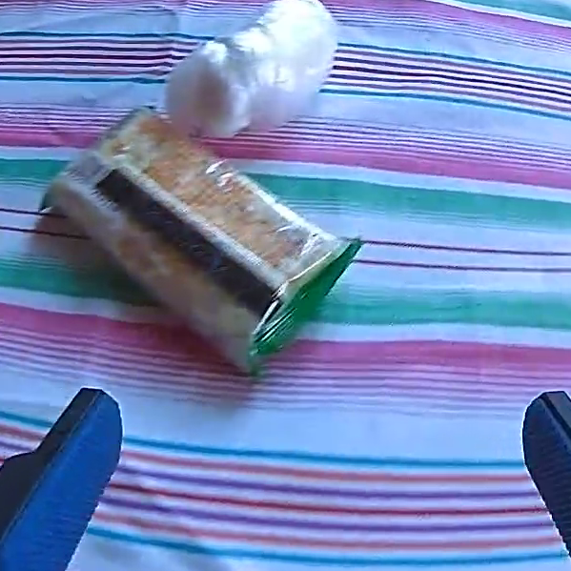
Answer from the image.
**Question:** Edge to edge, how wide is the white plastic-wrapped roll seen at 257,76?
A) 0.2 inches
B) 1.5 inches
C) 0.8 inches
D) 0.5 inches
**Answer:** B

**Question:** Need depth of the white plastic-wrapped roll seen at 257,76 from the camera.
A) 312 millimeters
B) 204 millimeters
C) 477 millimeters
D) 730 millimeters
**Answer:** B

